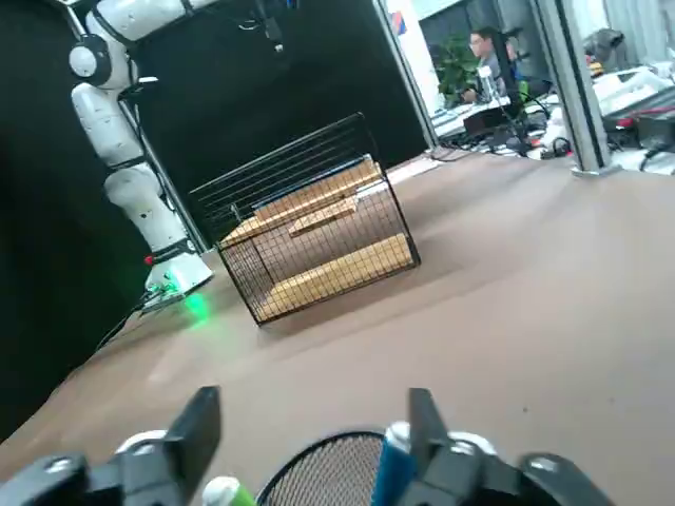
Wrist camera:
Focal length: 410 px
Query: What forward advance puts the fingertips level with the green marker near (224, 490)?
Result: 2.1 cm forward.
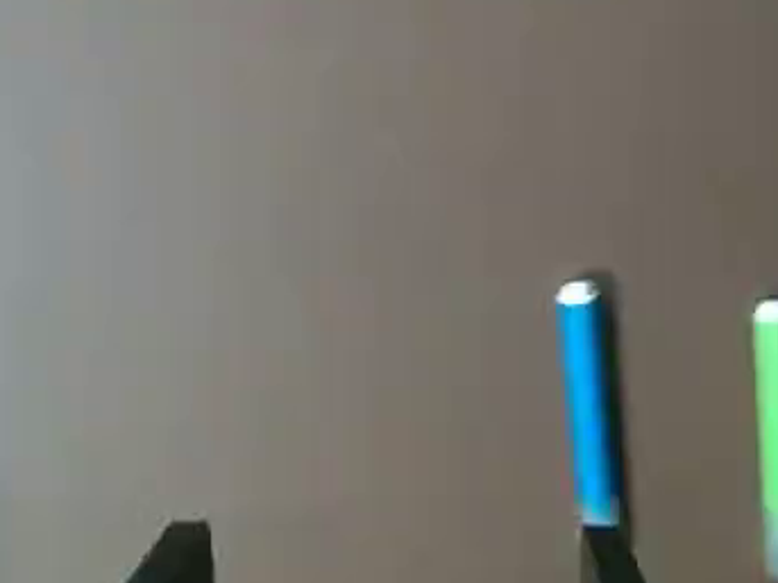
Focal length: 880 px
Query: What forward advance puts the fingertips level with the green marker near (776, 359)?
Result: 21.1 cm forward.
